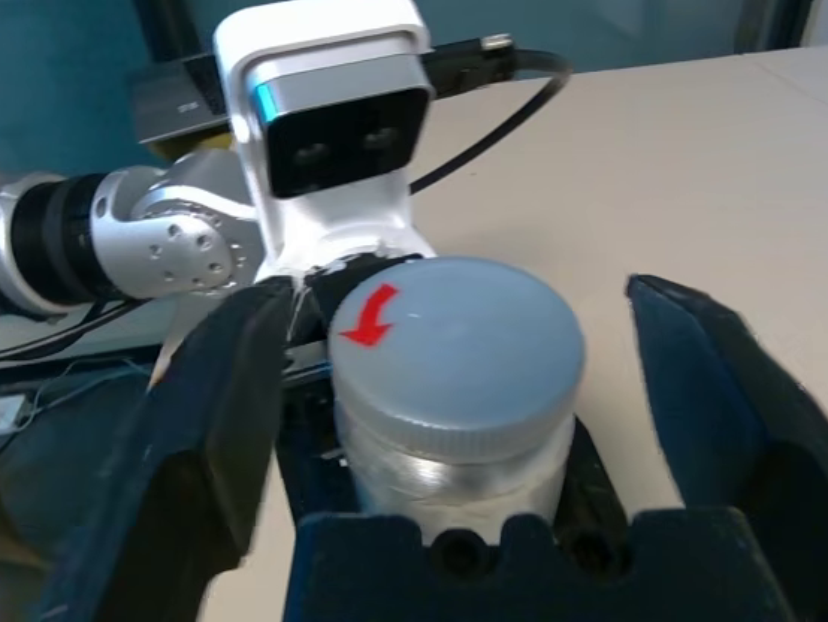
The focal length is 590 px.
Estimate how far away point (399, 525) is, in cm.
6.2
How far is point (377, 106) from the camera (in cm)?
15.8
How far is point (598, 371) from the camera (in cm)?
33.2
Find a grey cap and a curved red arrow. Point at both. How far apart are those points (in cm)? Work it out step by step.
Grey cap: pixel (461, 367), depth ≈ 11.7 cm
Curved red arrow: pixel (368, 334), depth ≈ 12.8 cm
Gap across the image ≈ 2.0 cm
Depth gap = 12.8 - 11.7 = 1.1 cm
Straight-line distance = √(gap across the image² + depth gap²) = √(2.0² + 1.1²) = 2.3 cm
